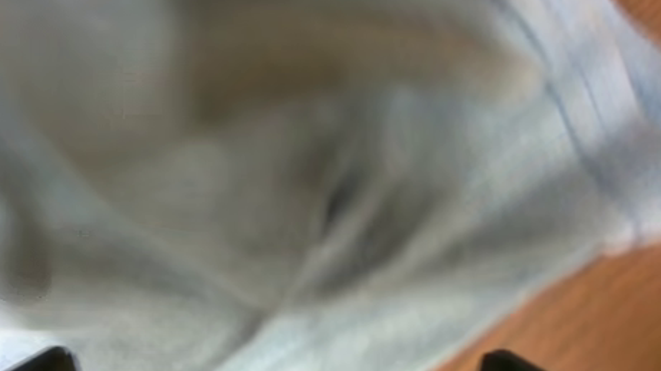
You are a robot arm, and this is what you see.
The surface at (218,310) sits 13.7 cm from the camera.
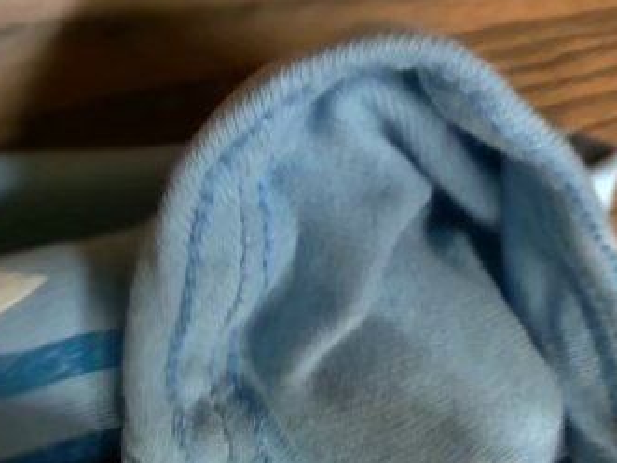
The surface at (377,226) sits 8.5 cm from the camera.
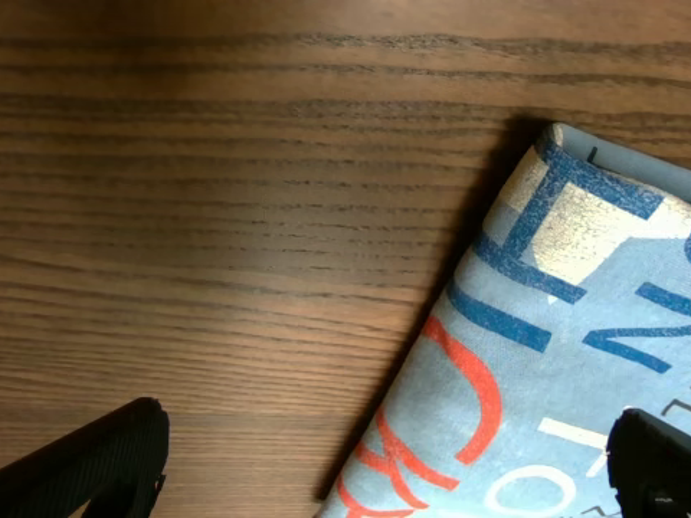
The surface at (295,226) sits 15.3 cm from the camera.
